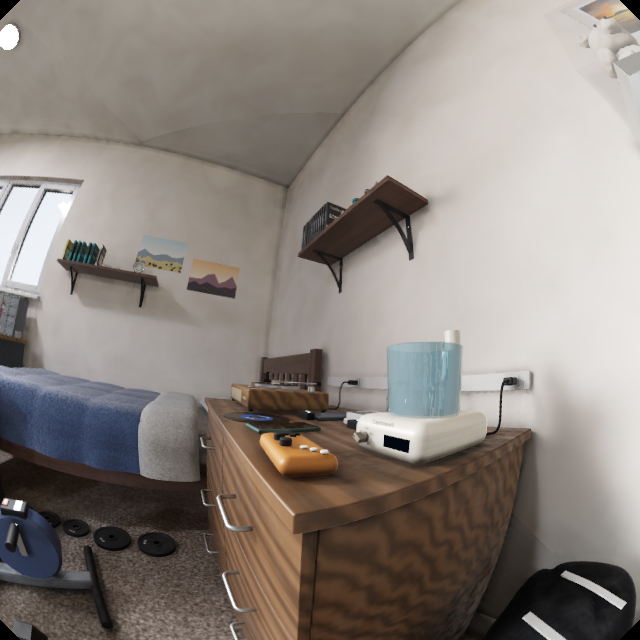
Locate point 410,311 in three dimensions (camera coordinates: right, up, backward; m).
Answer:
(0.307, 0.029, -0.861)

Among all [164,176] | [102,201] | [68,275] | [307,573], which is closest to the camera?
[307,573]

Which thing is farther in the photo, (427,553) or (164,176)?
(164,176)

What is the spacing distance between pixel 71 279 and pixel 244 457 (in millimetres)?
2222

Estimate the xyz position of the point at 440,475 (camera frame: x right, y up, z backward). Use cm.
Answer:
(14.1, -18.2, -25.0)

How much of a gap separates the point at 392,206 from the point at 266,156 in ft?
6.150

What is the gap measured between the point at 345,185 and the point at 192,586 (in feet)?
6.672

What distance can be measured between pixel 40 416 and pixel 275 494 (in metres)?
1.220

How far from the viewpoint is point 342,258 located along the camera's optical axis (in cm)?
132.8

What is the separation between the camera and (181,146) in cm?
195.1

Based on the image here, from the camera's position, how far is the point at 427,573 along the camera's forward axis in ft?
0.760

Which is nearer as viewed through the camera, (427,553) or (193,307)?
(427,553)

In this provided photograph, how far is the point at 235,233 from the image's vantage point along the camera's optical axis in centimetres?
223.7

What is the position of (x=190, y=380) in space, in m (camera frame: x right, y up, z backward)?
(-1.008, -0.471, -1.853)

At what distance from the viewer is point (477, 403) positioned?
22.78 inches

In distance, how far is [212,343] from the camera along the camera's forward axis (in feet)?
6.533

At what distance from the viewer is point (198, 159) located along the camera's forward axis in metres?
2.148

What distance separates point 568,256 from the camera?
40.0cm

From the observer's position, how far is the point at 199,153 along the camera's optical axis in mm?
2071

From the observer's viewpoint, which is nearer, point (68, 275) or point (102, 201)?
point (68, 275)

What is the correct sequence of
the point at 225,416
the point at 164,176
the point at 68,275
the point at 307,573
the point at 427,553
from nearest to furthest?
the point at 307,573, the point at 427,553, the point at 225,416, the point at 68,275, the point at 164,176

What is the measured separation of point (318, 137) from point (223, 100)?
34.52 inches

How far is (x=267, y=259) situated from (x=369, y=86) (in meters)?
1.718
